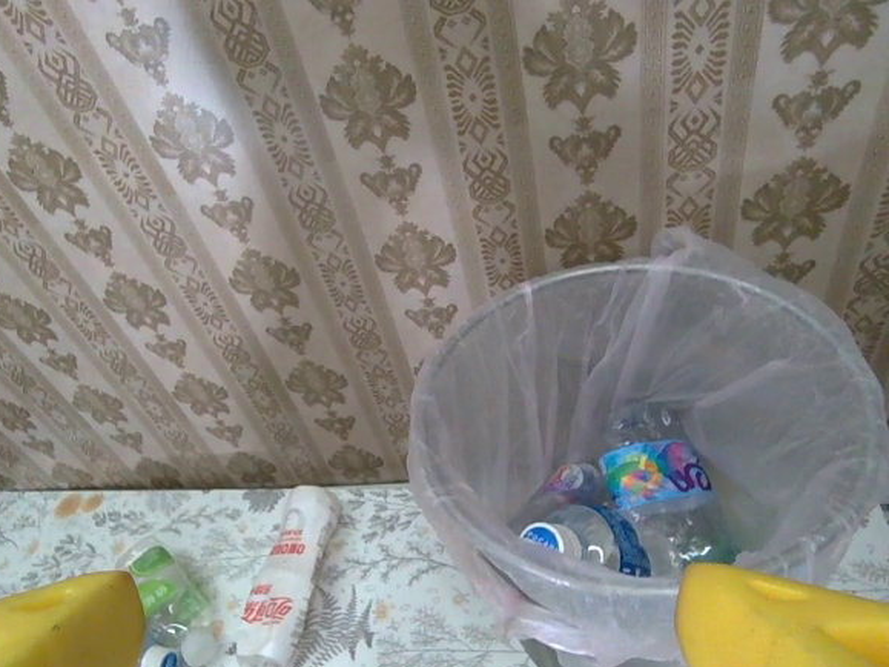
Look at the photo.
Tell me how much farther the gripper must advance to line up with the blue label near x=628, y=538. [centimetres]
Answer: 21.3 centimetres
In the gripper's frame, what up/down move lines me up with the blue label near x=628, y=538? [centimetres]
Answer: 17.4 centimetres down
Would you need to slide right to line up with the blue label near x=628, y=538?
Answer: yes
